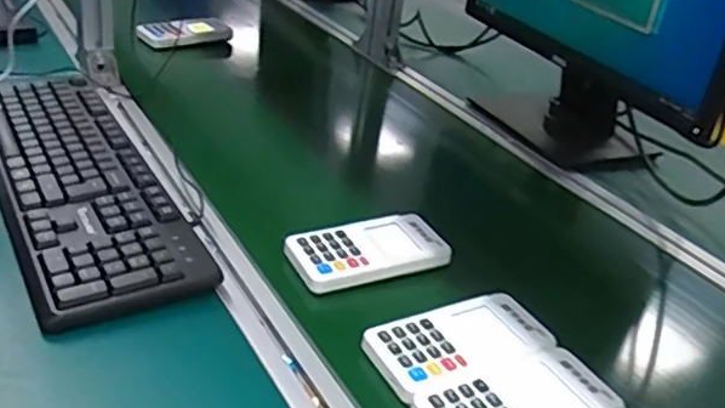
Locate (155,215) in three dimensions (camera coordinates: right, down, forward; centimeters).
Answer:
(-17.8, 1.0, 61.3)

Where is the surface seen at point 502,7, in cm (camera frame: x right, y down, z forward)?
(20.0, -27.9, 103.4)

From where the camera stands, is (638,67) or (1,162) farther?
(638,67)

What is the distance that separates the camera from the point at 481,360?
1.720ft

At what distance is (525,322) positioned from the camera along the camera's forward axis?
1.857 feet

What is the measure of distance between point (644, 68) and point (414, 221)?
1.141 ft

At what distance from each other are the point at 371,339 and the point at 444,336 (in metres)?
0.056

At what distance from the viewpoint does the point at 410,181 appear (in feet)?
4.245

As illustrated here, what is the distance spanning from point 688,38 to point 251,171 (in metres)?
0.783

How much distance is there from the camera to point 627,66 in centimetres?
83.9

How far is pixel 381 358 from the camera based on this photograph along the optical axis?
1.695 feet

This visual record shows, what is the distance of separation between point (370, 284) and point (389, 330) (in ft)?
0.292

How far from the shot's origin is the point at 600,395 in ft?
1.655

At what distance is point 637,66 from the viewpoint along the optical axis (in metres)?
0.825

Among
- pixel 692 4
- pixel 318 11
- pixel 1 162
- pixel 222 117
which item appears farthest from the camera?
pixel 318 11

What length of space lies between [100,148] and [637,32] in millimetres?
599

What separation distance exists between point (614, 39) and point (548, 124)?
16.9cm

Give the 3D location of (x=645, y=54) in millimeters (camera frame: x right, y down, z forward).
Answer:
(315, -167, 813)

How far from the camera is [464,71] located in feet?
3.769

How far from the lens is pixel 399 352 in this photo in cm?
51.9

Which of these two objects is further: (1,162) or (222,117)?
(222,117)

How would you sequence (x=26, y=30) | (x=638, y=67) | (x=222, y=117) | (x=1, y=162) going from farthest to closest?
(x=222, y=117) → (x=26, y=30) → (x=638, y=67) → (x=1, y=162)

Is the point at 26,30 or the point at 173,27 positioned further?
the point at 173,27
